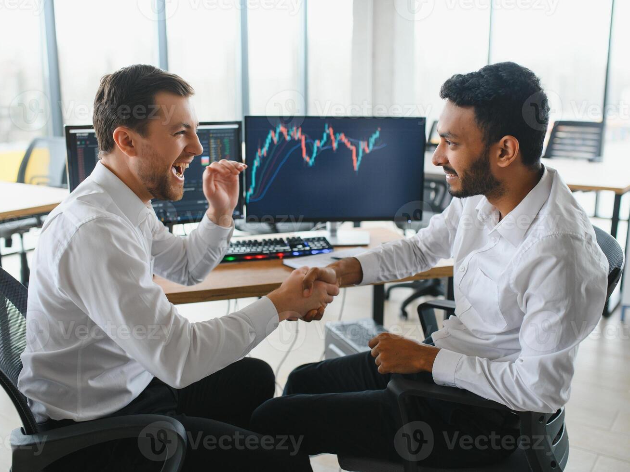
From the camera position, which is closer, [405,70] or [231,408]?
[231,408]

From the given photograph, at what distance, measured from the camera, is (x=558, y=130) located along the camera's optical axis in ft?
16.1

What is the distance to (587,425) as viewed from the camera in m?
2.42

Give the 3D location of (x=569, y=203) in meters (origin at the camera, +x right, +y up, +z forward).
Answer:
(0.58, 0.08, 1.38)

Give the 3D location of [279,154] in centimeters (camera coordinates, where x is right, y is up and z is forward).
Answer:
(-13, 30, 221)

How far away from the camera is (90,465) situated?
4.05 ft

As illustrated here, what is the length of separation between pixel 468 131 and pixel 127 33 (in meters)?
4.79

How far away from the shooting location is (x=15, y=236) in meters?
5.28

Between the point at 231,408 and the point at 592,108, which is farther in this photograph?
the point at 592,108

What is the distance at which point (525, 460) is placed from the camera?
4.42ft

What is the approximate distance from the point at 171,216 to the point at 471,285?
1139mm

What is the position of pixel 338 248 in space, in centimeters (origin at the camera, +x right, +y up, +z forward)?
(9, -5, 229)

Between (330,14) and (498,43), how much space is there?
1983 millimetres

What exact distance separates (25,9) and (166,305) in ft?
14.6

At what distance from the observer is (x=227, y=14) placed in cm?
639

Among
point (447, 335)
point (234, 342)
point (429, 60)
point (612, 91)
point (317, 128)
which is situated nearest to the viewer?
point (234, 342)

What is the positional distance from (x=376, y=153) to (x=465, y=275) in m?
0.80

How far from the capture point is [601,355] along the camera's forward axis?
3.04 metres

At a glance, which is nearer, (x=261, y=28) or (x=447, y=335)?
(x=447, y=335)

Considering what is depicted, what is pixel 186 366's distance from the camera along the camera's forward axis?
124 centimetres

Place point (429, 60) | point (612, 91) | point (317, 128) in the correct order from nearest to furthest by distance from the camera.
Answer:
point (317, 128) → point (612, 91) → point (429, 60)

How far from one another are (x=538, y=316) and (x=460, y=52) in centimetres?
611

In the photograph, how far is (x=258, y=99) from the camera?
691cm
